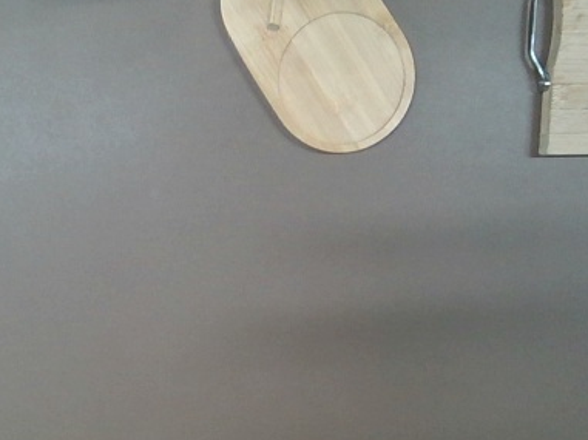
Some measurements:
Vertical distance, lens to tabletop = 0.597 metres
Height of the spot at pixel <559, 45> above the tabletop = 0.016 metres
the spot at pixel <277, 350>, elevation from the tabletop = 0.000 metres
